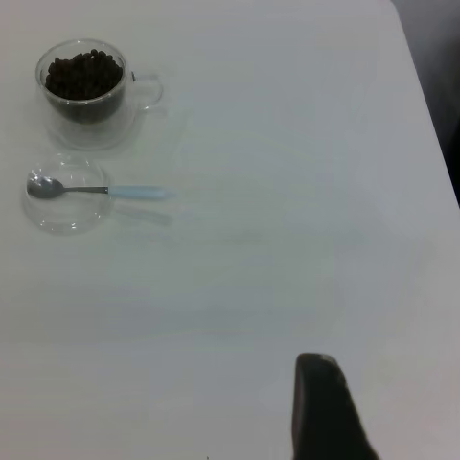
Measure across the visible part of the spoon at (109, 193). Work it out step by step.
Real size ≈ 13.3 cm
Edges: (27, 186), (165, 198)
Size in the image = √((165 − 27)² + (198 − 186)²) = 139 px
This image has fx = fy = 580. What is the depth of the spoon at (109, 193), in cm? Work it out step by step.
Distance = focal length × real size / size in the image = 580 × 13.3 / 139 = 55.5 cm
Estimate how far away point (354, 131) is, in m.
0.616
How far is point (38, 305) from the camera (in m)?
0.506
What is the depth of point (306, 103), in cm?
63.7
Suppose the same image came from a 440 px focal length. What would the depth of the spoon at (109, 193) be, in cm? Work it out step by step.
Distance = focal length × real size / size in the image = 440 × 13.3 / 139 = 42.1 cm
